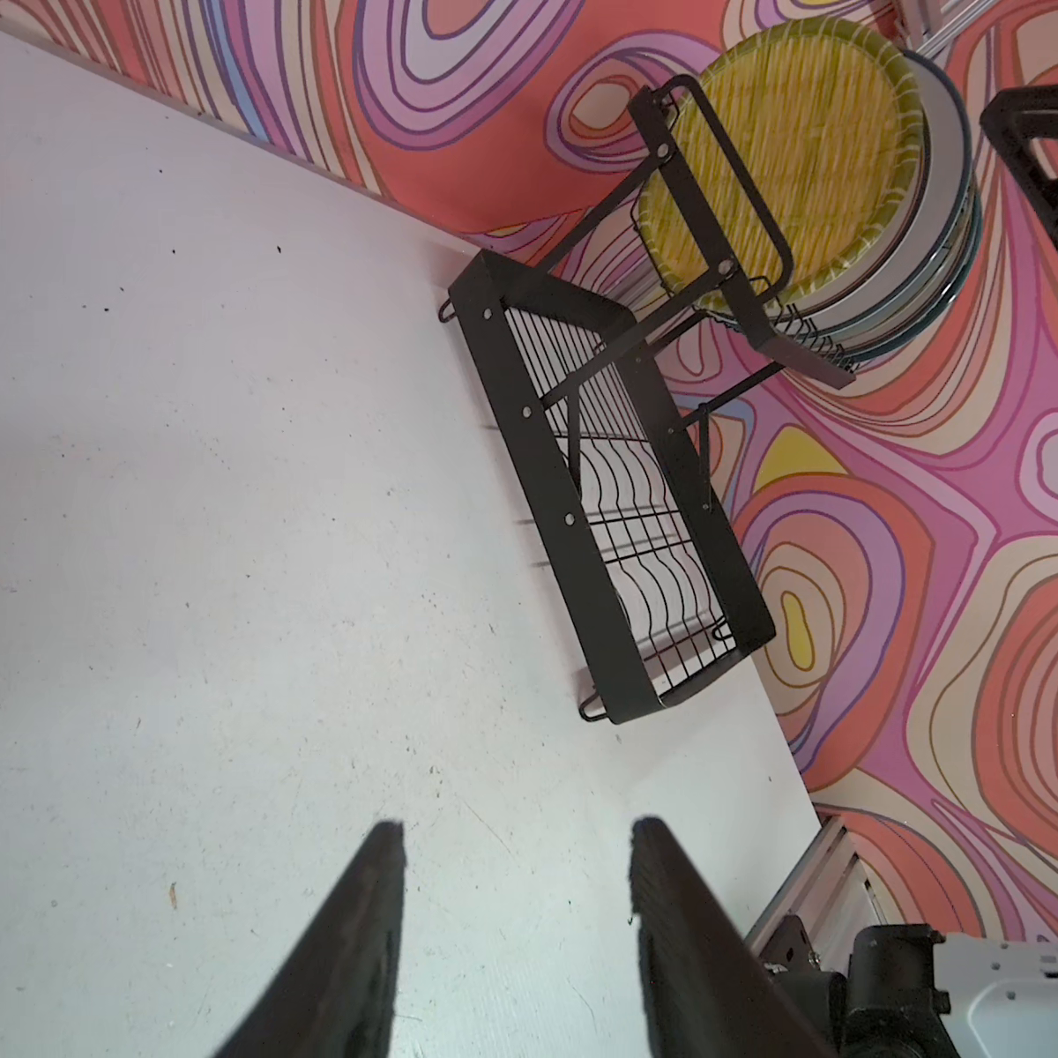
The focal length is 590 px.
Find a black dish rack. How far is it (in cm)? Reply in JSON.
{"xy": [669, 614], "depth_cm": 60.3}
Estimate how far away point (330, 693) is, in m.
0.34
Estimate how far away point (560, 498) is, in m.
0.48
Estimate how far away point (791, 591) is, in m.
0.76
